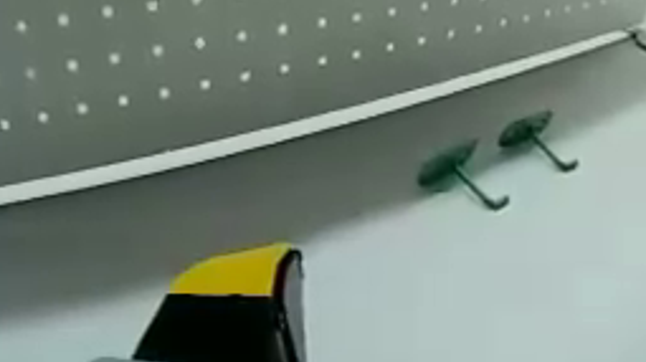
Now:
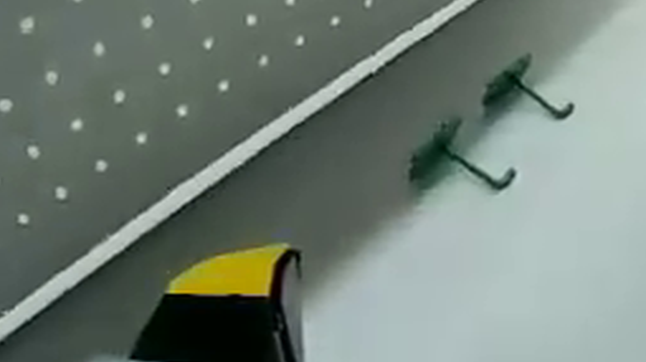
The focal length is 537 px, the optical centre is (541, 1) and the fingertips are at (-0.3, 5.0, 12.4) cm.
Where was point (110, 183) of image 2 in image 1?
[127, 119]
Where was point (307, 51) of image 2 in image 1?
[327, 72]
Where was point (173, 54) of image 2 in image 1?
[209, 34]
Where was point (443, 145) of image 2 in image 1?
[454, 164]
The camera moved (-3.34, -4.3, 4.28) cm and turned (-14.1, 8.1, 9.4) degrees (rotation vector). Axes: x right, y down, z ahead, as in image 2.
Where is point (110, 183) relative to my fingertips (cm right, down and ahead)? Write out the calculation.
Same point in image 1: (127, 119)
Lens distortion: too large to triangulate
Depth by eye ≈ 17.9 cm
Right of the camera ≈ -20.2 cm
Down from the camera ≈ 8.5 cm
Offset = (right, down, depth) − fingertips = (-20.2, 8.5, 17.9) − (-0.3, 5.0, 12.4) = (-19.9, 3.5, 5.5) cm
Between the fingers? no
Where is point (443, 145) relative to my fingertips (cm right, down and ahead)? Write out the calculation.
Same point in image 1: (454, 164)
Lens distortion: small
Without the rotation = (454, 164) rotated by (14.1, -8.1, -9.4) degrees = (397, 48)
Parallax in y = 48 − 145 = -97 px
Pixels from centre = 48 − 1 = 47 px
Depth = (focal length × move down − pixels from centre × move ahead) / parallax = (537 × (-4.3) − 47 × 4.28) / (-97) = (-2309.1 − 201.16) / (-97) = -2510.26 / (-97) = 25.9 cm
Right of the camera ≈ -4.9 cm
Down from the camera ≈ 7.2 cm
Offset = (right, down, depth) − fingertips = (-4.9, 7.2, 25.9) − (-0.3, 5.0, 12.4) = (-4.6, 2.2, 13.5) cm
Between the fingers? no
